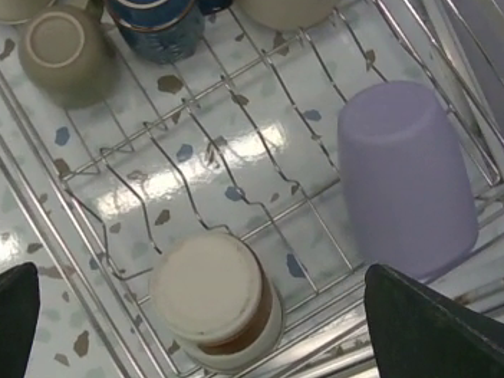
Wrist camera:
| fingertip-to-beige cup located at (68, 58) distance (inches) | 10.7 |
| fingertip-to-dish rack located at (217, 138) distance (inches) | 12.2 |
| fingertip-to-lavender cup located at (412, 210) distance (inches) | 8.0 |
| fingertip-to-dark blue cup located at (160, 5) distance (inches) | 9.8 |
